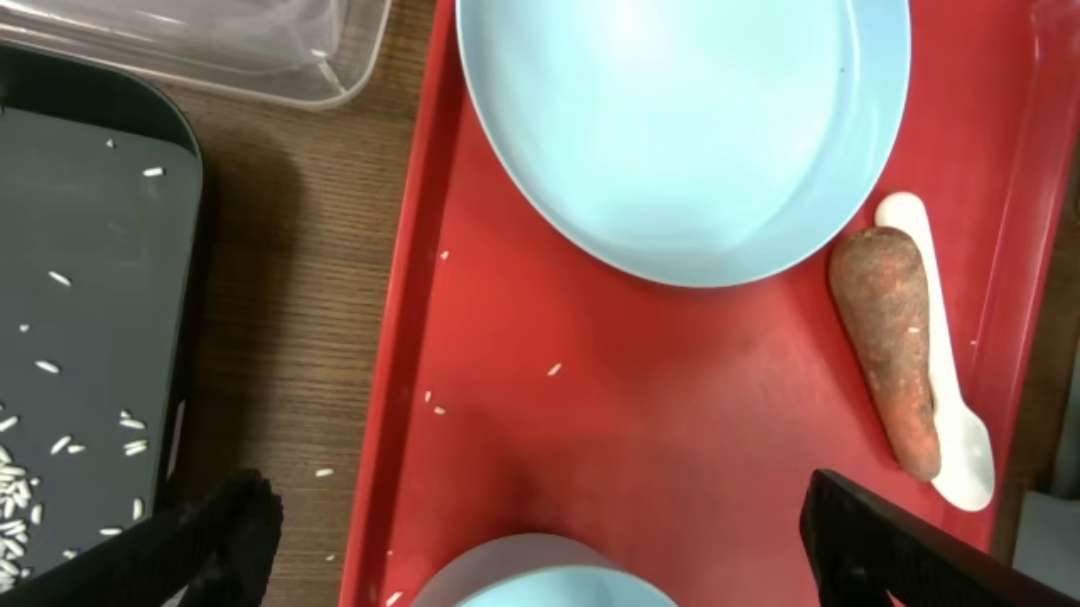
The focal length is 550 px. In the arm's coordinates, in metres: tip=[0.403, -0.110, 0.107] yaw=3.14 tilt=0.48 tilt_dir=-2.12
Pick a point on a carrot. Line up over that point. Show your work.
Carrot: pixel (874, 263)
Spot straight below the gripper: (458, 380)
Error right in the picture ≈ 0.160 m
Error up in the picture ≈ 0.045 m
Picture right, in the arm's axes = (cos(yaw), sin(yaw)) = (cos(3.14), sin(3.14)) = (-1.000, 0.002)
Picture up, in the arm's axes = (-sin(yaw), cos(yaw)) = (-0.002, -1.000)
Move = error right × picture right + error up × picture up = 0.160 × (-1.000, 0.002) + 0.045 × (-0.002, -1.000) = (-0.160, -0.045) m
Goal = tip + move = (0.403, -0.110) + (-0.160, -0.045) = (0.243, -0.155) m
Distance to move = √((-0.160)² + (-0.045)²) = 0.166 m
Lined up to begin with (within 0.02 m)? 0.166 ≥ 0.02, so no
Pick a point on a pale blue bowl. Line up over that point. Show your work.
Pale blue bowl: pixel (692, 117)
Spot straight below the gripper: (458, 380)
Error right in the picture ≈ 0.093 m
Error up in the picture ≈ 0.103 m
Picture right, in the arm's axes = (cos(yaw), sin(yaw)) = (cos(3.14), sin(3.14)) = (-1.000, 0.002)
Picture up, in the arm's axes = (-sin(yaw), cos(yaw)) = (-0.002, -1.000)
Move = error right × picture right + error up × picture up = 0.093 × (-1.000, 0.002) + 0.103 × (-0.002, -1.000) = (-0.093, -0.103) m
Goal = tip + move = (0.403, -0.110) + (-0.093, -0.103) = (0.310, -0.213) m
Distance to move = √((-0.093)² + (-0.103)²) = 0.139 m
Lined up to begin with (within 0.02 m)? 0.139 ≥ 0.02, so no
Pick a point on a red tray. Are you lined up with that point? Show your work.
Red tray: pixel (647, 454)
Spot straight below the gripper: (458, 380)
Error right in the picture ≈ 0.079 m
Error up in the picture ≈ -0.035 m
Picture right, in the arm's axes = (cos(yaw), sin(yaw)) = (cos(3.14), sin(3.14)) = (-1.000, 0.002)
Picture up, in the arm's axes = (-sin(yaw), cos(yaw)) = (-0.002, -1.000)
Move = error right × picture right + error up × picture up = 0.079 × (-1.000, 0.002) + (-0.035) × (-0.002, -1.000) = (-0.079, 0.035) m
Goal = tip + move = (0.403, -0.110) + (-0.079, 0.035) = (0.324, -0.075) m
Distance to move = √((-0.079)² + 0.035²) = 0.086 m
Lined up (within 0.02 m)? 0.086 ≥ 0.02, so no
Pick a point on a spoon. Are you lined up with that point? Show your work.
Spoon: pixel (966, 479)
Spot straight below the gripper: (458, 380)
Error right in the picture ≈ 0.241 m
Error up in the picture ≈ -0.056 m
Picture right, in the arm's axes = (cos(yaw), sin(yaw)) = (cos(3.14), sin(3.14)) = (-1.000, 0.002)
Picture up, in the arm's axes = (-sin(yaw), cos(yaw)) = (-0.002, -1.000)
Move = error right × picture right + error up × picture up = 0.241 × (-1.000, 0.002) + (-0.056) × (-0.002, -1.000) = (-0.241, 0.056) m
Goal = tip + move = (0.403, -0.110) + (-0.241, 0.056) = (0.162, -0.054) m
Distance to move = √((-0.241)² + 0.056²) = 0.247 m
Lined up (within 0.02 m)? 0.247 ≥ 0.02, so no
